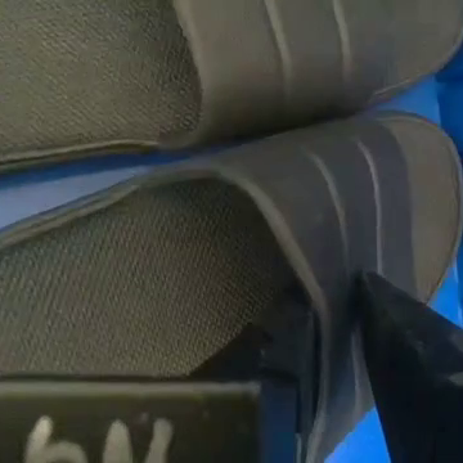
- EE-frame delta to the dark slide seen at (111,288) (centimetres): left 6, up 0, forward 0
